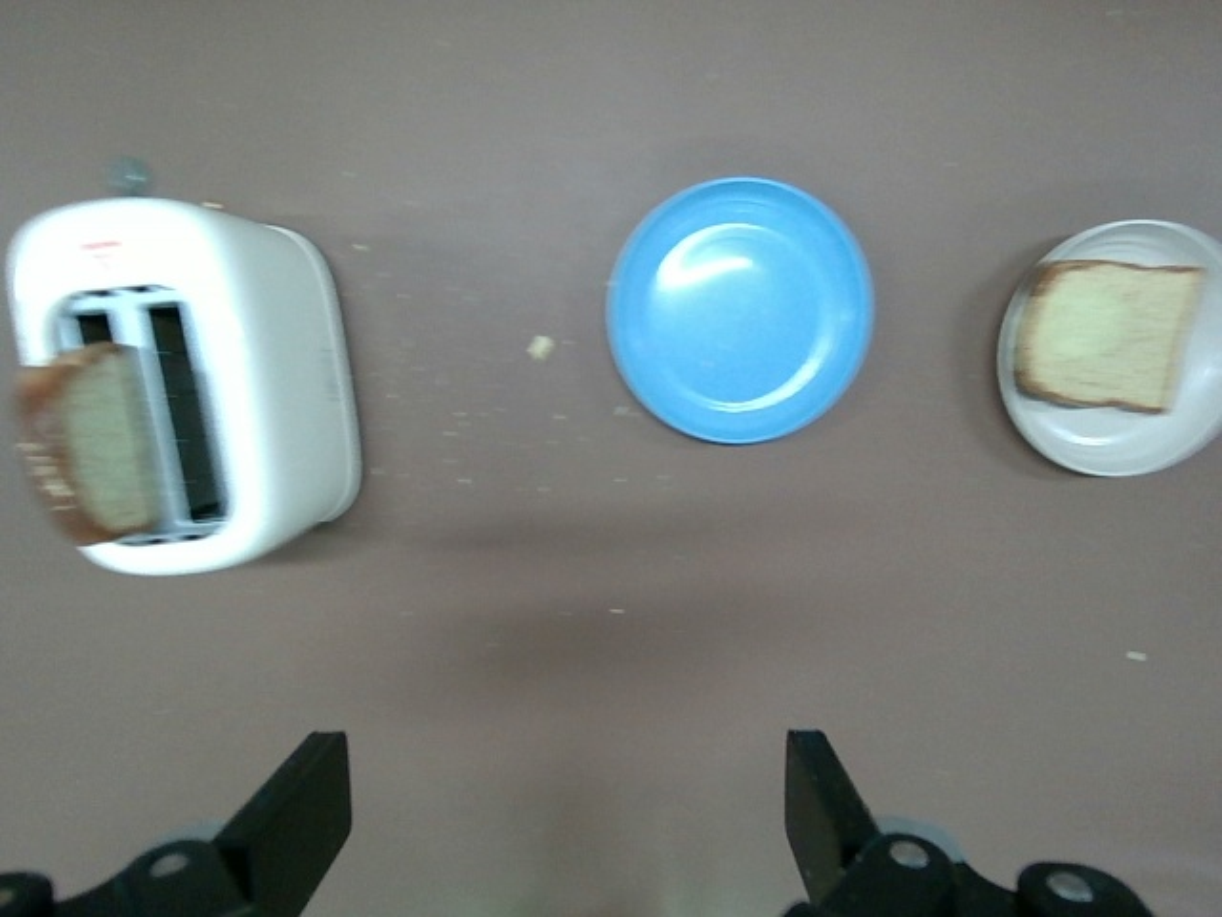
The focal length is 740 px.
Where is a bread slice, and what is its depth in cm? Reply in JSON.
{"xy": [1104, 325], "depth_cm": 56.5}
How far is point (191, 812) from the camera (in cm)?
64.8
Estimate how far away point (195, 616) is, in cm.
61.7
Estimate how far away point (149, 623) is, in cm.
61.7
